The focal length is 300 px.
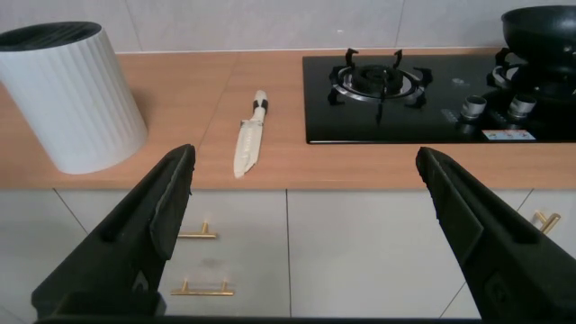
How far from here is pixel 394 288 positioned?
0.733m

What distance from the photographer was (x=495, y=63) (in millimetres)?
792

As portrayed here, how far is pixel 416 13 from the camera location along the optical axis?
840mm

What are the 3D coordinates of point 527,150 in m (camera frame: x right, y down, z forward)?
(0.419, -0.022, 0.508)

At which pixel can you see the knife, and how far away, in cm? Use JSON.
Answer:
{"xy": [250, 135], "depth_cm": 52.9}

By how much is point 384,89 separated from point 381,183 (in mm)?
272

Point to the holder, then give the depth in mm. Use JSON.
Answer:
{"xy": [73, 94], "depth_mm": 407}

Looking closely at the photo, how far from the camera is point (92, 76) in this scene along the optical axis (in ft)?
1.378

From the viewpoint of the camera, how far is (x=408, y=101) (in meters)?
0.627

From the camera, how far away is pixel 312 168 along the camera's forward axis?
47.7cm

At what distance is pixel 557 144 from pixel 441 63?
0.364 m

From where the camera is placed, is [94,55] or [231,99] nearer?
[94,55]

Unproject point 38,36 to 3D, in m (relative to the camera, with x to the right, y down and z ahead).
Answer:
(-0.350, -0.179, 0.413)

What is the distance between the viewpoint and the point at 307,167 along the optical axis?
1.572 ft

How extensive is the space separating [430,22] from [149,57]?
0.849m

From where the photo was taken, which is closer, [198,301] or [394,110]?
[394,110]

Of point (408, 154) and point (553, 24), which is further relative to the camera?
point (553, 24)

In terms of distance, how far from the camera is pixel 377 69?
71.1 cm

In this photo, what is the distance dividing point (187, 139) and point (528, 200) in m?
0.596
